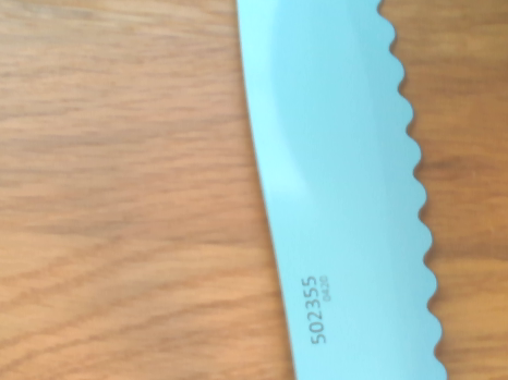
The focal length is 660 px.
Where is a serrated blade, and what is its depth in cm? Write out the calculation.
Pixel: (345, 210)
Edge pixels: (277, 261), (430, 241)
Size in pixels = √((430 − 277)² + (261 − 241)²) = 154 px
Real size ≈ 3.4 cm
Distance = focal length × real size / size in pixels = 660 × 3.4 / 154 = 14.6 cm
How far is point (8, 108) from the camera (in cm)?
15.0
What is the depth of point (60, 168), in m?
0.15
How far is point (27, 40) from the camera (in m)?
0.15
